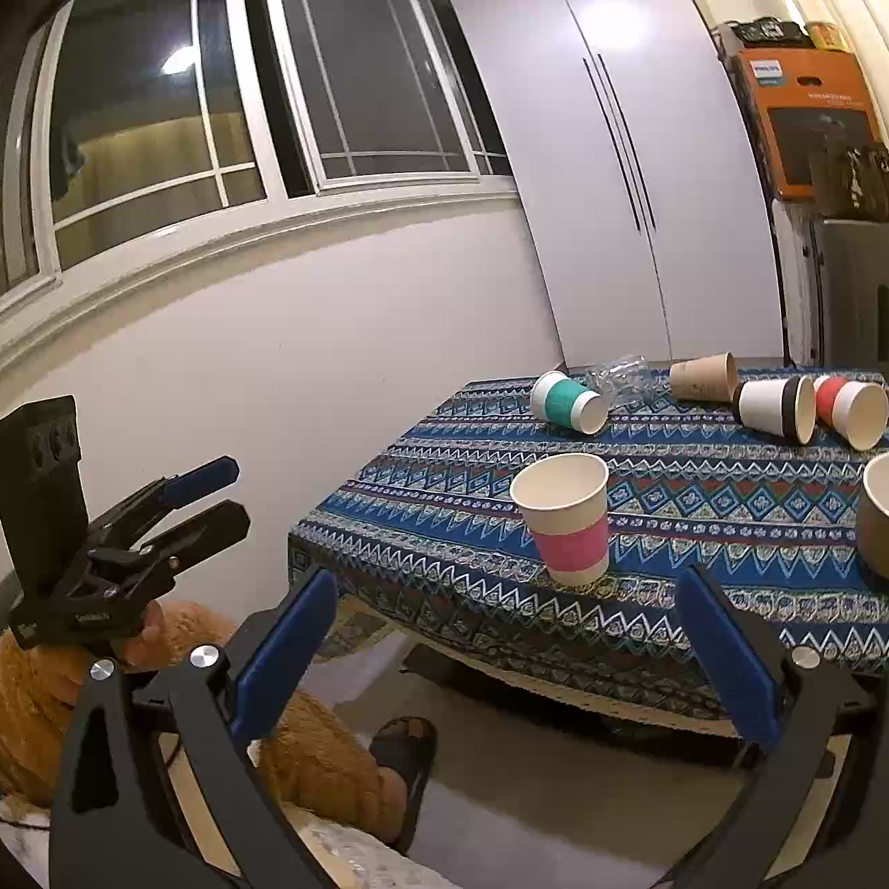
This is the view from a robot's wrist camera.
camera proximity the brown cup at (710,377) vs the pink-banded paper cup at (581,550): The pink-banded paper cup.
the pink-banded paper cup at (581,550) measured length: 10.5 centimeters.
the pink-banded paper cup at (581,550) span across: 6.1 centimeters.
